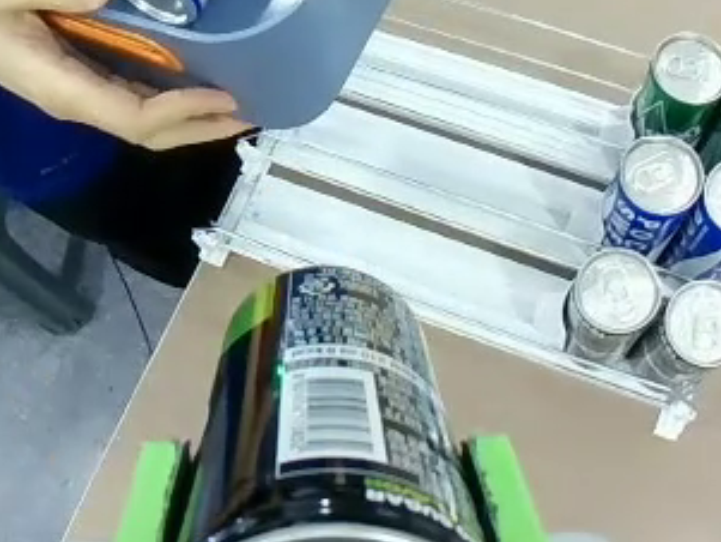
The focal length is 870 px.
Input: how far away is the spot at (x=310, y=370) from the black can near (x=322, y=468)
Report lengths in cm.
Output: About 3.0 centimetres
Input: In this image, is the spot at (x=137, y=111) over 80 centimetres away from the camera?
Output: No
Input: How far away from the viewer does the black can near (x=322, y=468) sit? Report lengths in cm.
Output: About 11.5 centimetres
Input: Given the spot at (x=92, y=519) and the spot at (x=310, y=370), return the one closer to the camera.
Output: The spot at (x=310, y=370)
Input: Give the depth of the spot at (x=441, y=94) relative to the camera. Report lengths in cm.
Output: About 67.4 centimetres
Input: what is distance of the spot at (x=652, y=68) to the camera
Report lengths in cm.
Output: About 51.8 centimetres
